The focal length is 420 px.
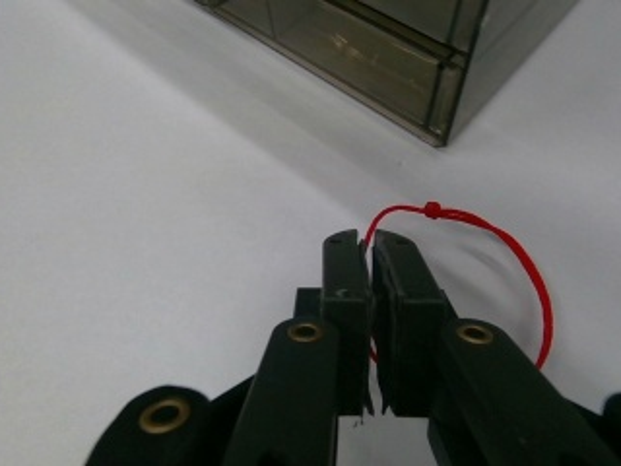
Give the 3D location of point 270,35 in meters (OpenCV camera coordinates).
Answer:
(-0.015, -0.077, 0.164)

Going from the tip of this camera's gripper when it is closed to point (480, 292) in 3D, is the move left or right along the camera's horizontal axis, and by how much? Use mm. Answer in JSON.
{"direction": "right", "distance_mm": 37}

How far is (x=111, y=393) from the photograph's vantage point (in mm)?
119

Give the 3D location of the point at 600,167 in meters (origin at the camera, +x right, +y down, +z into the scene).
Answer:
(0.093, -0.021, 0.132)

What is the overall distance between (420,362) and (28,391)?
11.3cm

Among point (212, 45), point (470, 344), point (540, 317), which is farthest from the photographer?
point (212, 45)

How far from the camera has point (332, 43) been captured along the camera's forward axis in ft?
0.47

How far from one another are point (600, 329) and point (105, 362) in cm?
13.9

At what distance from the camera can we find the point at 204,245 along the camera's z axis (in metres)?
0.14

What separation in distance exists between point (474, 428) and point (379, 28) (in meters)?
0.11

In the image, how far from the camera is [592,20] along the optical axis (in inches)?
6.20

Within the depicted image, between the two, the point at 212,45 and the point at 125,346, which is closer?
the point at 125,346

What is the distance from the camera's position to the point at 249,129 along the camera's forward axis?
153 mm

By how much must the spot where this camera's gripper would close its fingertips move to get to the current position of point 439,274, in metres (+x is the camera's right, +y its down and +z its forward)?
(0.026, 0.004, 0.012)

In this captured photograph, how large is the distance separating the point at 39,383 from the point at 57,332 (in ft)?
0.05

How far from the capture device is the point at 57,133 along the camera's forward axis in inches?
6.35

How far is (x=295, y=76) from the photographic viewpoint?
0.527 ft

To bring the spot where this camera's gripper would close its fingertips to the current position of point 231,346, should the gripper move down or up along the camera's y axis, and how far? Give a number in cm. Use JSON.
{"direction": "down", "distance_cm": 2.4}

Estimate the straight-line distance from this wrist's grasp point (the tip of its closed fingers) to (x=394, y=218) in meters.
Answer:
0.03

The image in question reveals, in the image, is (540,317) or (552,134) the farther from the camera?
(552,134)

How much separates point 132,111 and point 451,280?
130 mm

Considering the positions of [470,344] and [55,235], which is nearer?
[470,344]

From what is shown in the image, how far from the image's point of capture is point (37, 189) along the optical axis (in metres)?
0.15

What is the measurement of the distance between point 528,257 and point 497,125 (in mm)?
49

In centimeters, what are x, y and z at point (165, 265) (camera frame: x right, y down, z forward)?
(-4.5, 1.0, 13.3)

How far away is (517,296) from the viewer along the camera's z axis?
118mm

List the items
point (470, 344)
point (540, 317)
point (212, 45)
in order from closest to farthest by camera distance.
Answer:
point (470, 344) < point (540, 317) < point (212, 45)
